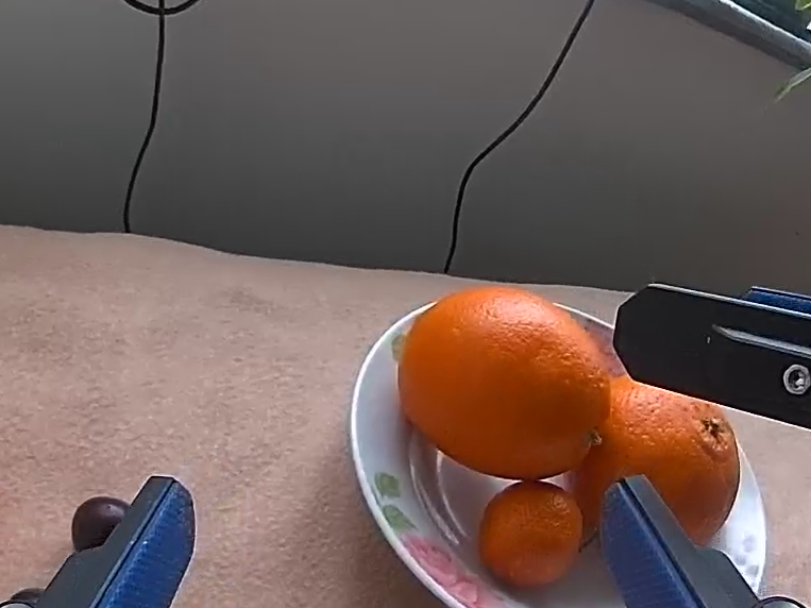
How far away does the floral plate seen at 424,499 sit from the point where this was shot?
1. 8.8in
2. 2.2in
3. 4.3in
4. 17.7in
1.
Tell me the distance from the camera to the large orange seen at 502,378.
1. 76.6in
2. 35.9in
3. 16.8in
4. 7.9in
4.
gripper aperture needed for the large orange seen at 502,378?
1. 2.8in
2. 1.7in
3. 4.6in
1.
